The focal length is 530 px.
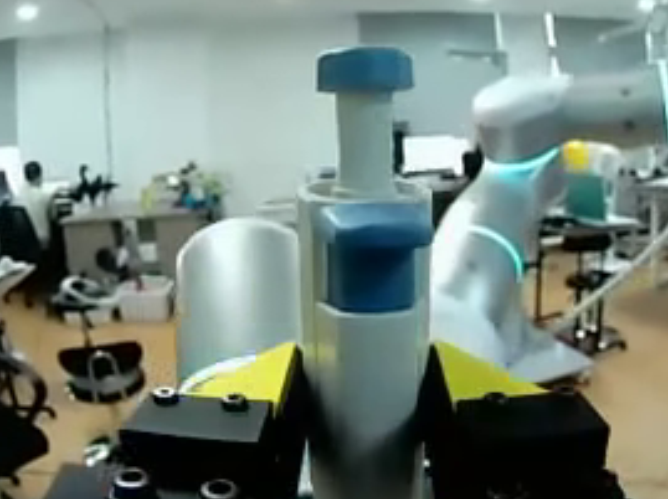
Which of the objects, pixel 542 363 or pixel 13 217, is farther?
pixel 13 217

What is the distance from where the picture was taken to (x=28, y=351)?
299.9 centimetres

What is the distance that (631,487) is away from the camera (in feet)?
4.886

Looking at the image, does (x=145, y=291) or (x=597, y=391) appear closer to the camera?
(x=597, y=391)

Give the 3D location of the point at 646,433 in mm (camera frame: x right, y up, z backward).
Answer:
(1223, -803, -1775)

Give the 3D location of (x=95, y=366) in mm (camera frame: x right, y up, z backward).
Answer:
(-829, -438, -1699)

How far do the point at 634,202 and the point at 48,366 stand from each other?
4.632 meters

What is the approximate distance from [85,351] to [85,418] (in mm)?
838

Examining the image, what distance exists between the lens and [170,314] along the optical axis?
373.2cm

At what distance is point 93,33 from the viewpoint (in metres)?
4.717

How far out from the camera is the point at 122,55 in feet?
15.960

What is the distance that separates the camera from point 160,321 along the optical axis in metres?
3.656

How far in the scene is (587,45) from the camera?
5.558m

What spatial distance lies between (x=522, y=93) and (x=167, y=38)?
16.336ft

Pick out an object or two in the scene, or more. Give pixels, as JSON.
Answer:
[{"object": "white pipette", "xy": [361, 398]}]

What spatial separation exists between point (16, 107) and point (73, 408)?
3.845 meters

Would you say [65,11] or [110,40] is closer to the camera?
[65,11]

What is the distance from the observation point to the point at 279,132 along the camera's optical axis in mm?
5194
